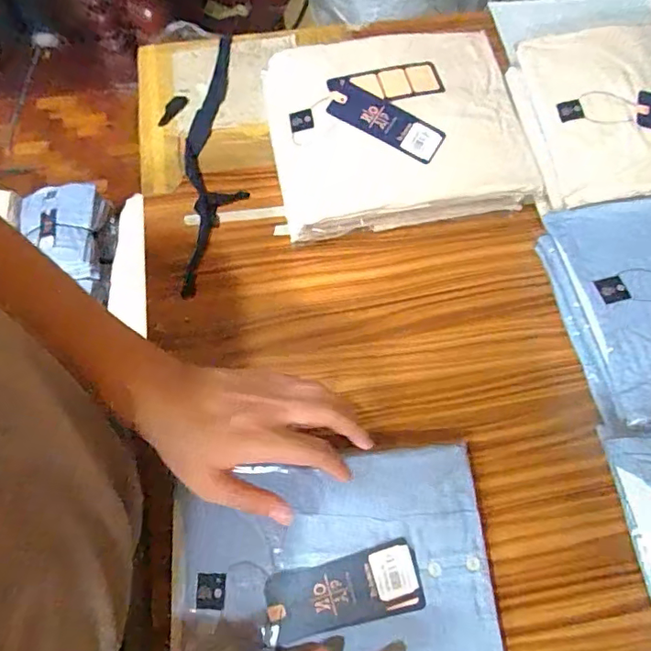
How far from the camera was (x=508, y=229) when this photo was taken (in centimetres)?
55.1

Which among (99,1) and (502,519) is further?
(99,1)

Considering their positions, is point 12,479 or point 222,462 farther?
point 222,462

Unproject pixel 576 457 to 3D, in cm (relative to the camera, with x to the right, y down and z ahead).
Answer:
(22.6, 11.9, 46.4)

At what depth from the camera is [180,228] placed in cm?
55.4

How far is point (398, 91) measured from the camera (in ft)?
1.754

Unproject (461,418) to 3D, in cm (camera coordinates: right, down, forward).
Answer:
(12.7, 8.7, 48.1)

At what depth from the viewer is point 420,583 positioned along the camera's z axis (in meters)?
0.409

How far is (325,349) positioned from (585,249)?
0.262m

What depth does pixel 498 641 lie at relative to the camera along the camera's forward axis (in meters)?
0.396

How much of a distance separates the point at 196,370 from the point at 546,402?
320 mm

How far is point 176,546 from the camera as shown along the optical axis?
1.393ft

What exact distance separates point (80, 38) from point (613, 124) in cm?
170.0

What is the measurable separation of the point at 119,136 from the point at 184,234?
51.41 inches

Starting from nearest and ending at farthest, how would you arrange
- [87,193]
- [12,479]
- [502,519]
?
1. [12,479]
2. [502,519]
3. [87,193]

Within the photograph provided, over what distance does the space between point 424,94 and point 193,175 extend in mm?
263

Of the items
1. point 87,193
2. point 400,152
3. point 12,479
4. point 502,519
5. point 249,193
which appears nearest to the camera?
point 12,479

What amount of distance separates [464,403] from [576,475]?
0.113 m

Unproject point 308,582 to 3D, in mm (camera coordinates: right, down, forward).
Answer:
(-13, 203, 410)

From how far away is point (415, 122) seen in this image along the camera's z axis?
1.709ft

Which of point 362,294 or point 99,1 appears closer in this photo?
point 362,294

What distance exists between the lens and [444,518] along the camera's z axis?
1.414ft

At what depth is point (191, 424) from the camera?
1.227 feet
